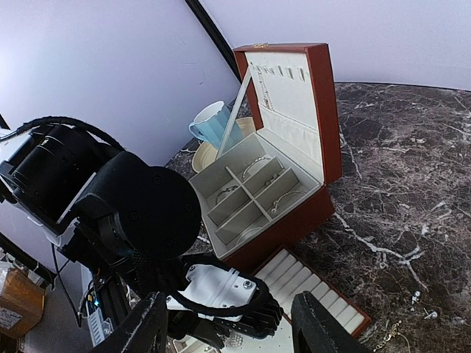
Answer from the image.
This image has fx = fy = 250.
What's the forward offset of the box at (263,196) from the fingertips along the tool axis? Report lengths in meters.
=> 0.283 meters
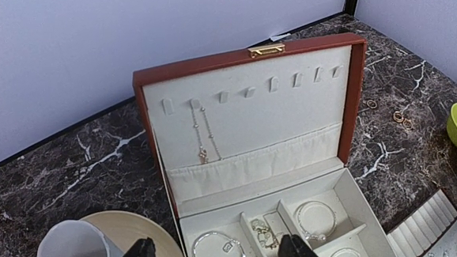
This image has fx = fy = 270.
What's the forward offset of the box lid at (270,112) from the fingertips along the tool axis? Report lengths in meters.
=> 0.187 meters
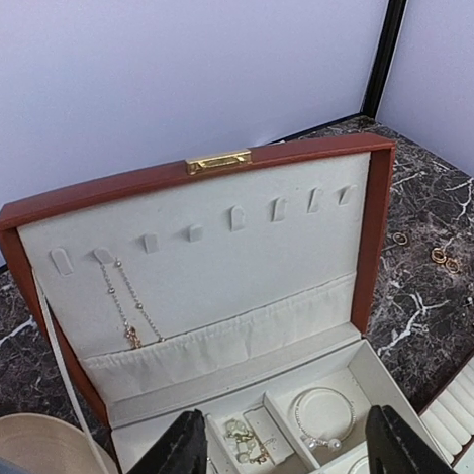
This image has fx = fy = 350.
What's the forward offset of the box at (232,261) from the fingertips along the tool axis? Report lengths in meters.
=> 0.129 meters
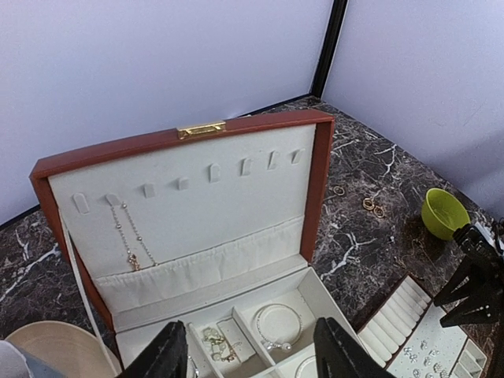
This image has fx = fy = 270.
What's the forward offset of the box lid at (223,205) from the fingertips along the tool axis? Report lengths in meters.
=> 0.139 meters
